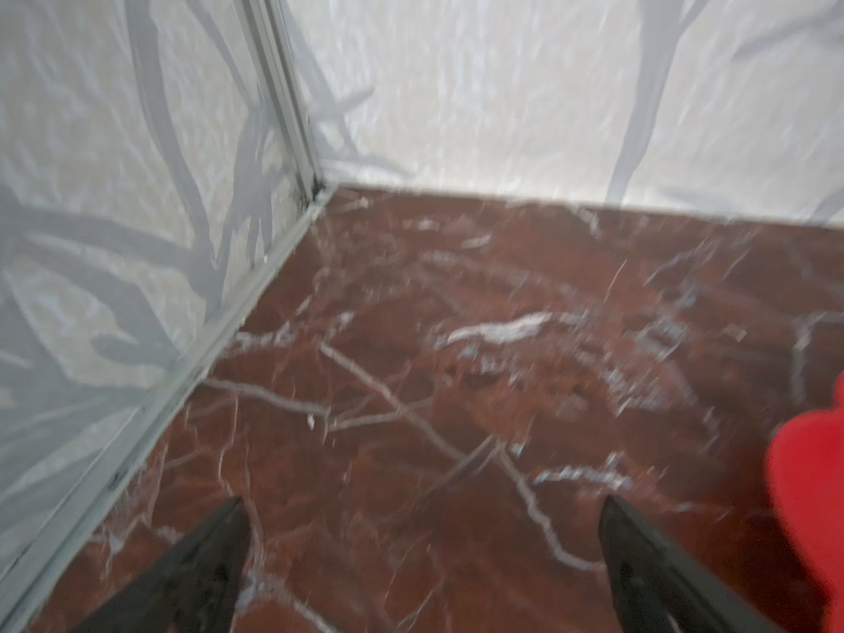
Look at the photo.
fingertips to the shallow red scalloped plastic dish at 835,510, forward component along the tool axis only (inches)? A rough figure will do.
2in or so.

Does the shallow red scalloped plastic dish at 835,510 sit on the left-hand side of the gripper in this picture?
no

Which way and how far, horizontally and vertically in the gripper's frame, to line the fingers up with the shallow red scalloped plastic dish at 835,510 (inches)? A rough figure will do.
Move 8in right and 3in down.

